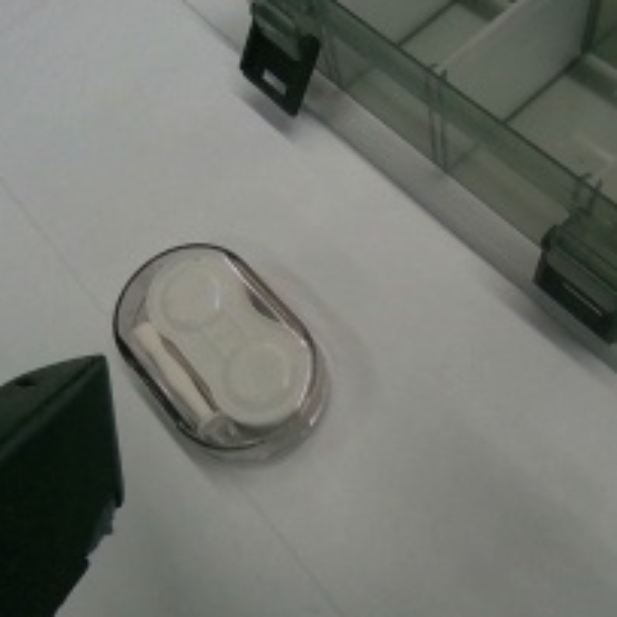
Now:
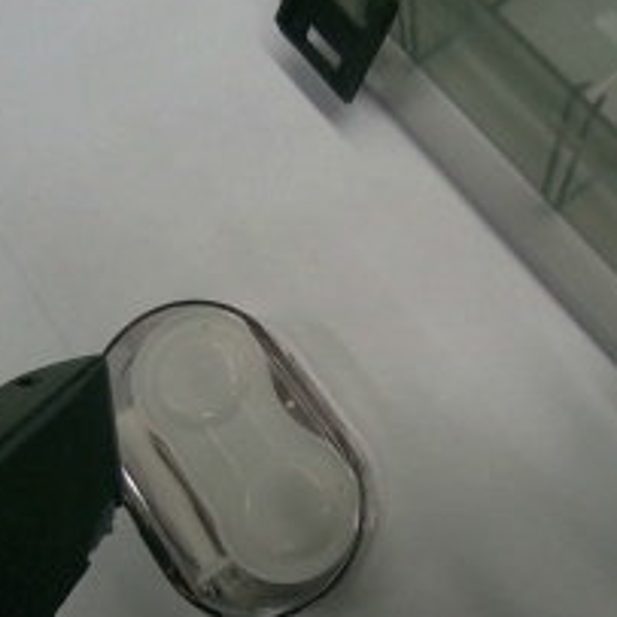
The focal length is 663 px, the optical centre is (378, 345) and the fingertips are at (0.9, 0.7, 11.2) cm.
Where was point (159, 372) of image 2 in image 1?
[166, 295]
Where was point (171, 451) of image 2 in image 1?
[177, 347]
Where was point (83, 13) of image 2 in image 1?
[102, 82]
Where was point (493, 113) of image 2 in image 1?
[394, 110]
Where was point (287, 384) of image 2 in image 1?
[258, 294]
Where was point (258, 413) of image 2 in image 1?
[238, 314]
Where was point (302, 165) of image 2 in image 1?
[264, 164]
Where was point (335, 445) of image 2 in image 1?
[294, 328]
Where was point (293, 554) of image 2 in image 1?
[265, 404]
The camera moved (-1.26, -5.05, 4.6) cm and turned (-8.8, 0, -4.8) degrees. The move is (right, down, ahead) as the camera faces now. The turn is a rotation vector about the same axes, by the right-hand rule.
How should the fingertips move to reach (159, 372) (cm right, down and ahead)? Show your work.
Same point in image 1: (166, 295)
Lens distortion: small
Without the rotation = (166, 295) rotated by (8.8, 0, 4.8) degrees = (170, 172)
Parallax in y = 172 − 372 = -200 px
Pixels from centre = 172 − 345 = -173 px
Depth = (focal length × move down − pixels from centre × move ahead) ÷ parallax = (663 × (-5.05) − (-173) × 4.6) ÷ (-200) = (-3348.15 − (-795.8)) ÷ (-200) = -2552.35 ÷ (-200) = 12.8 cm
Right of the camera = (x − centre x) × depth ÷ focal length = (159 − 378) × 12.8 ÷ 663 = -4.2 cm
Down from the camera = (y − centre y) × depth ÷ focal length = (372 − 345) × 12.8 ÷ 663 = 0.5 cm
Offset = (right, down, depth) − fingertips = (-4.2, 0.5, 12.8) − (0.9, 0.7, 11.2) = (-5.1, -0.2, 1.6) cm
Would closing now pinch that exact spot? no
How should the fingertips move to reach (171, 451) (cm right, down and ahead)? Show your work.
Same point in image 1: (177, 347)
Lens distortion: small
Without the rotation = (177, 347) rotated by (8.8, 0, 4.8) degrees = (179, 227)
Parallax in y = 227 − 451 = -224 px
Pixels from centre = 227 − 345 = -118 px
Depth = (focal length × move down − pixels from centre × move ahead) ÷ parallax = (663 × (-5.05) − (-118) × 4.6) ÷ (-224) = (-3348.15 − (-542.8)) ÷ (-224) = -2805.35 ÷ (-224) = 12.5 cm
Right of the camera = (x − centre x) × depth ÷ focal length = (171 − 378) × 12.5 ÷ 663 = -3.9 cm
Down from the camera = (y − centre y) × depth ÷ focal length = (451 − 345) × 12.5 ÷ 663 = 2.0 cm
Offset = (right, down, depth) − fingertips = (-3.9, 2.0, 12.5) − (0.9, 0.7, 11.2) = (-4.8, 1.3, 1.3) cm
Would closing now pinch that exact spot? maybe
